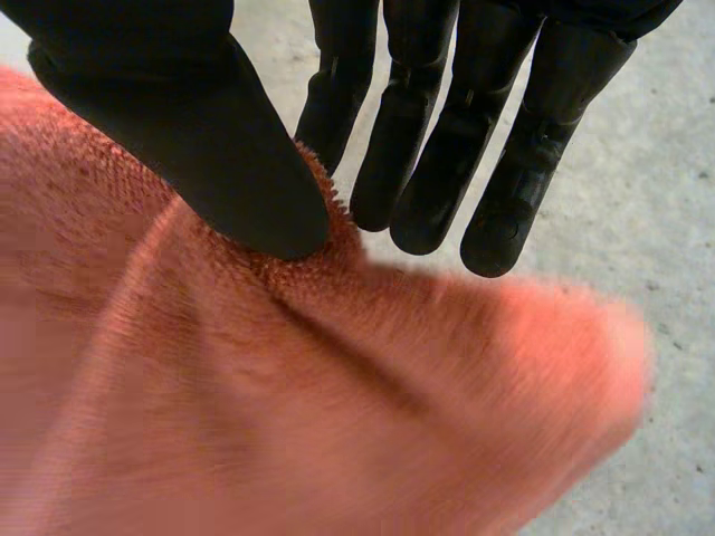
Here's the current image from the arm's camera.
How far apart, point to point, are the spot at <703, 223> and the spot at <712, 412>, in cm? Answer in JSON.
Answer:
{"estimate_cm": 24.7}
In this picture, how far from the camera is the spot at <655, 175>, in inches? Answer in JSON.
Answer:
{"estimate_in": 24.3}
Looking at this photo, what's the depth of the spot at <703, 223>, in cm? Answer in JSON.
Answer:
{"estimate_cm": 59.1}
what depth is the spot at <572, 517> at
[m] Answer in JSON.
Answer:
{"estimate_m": 0.508}
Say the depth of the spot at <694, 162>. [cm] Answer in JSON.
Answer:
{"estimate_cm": 61.7}
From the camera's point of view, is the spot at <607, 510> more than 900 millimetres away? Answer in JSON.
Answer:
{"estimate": false}
